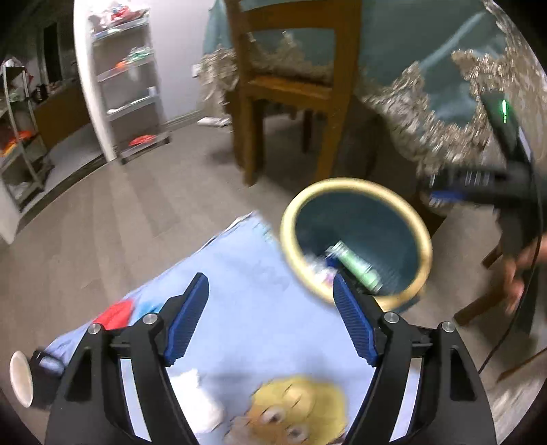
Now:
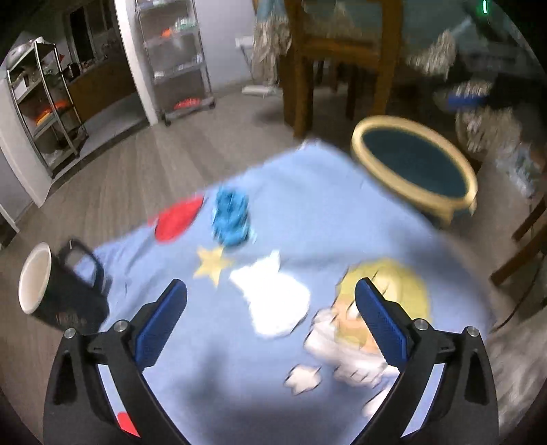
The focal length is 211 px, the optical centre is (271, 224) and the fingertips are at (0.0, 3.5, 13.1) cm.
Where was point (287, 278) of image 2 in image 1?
[205, 392]
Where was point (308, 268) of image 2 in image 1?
[223, 382]
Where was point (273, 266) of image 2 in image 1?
[193, 382]
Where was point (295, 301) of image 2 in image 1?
[213, 409]
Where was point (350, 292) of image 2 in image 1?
[263, 403]
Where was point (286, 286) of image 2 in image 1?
[205, 398]
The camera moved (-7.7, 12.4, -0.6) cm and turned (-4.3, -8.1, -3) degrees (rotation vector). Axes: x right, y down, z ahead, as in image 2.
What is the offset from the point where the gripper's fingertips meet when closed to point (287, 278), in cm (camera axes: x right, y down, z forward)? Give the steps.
In image 1: (205, 392)
Lens distortion: too large to triangulate
Estimated depth: about 21.1 cm
Right of the camera: about 1.7 cm
Down from the camera: about 5.6 cm
Offset = (right, down, depth) - fingertips = (1.7, 5.6, 21.1) - (0.0, 3.5, 13.1) = (1.7, 2.1, 8.0) cm
If I closed now, would that point be between the fingertips? no
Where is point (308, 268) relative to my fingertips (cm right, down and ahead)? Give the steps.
In image 1: (223, 382)
Lens distortion: too large to triangulate
Estimated depth: about 22.0 cm
Right of the camera: about 4.0 cm
Down from the camera: about 4.7 cm
Offset = (right, down, depth) - fingertips = (4.0, 4.7, 22.0) - (0.0, 3.5, 13.1) = (4.0, 1.2, 8.9) cm
If I closed now, would that point be between the fingertips? no
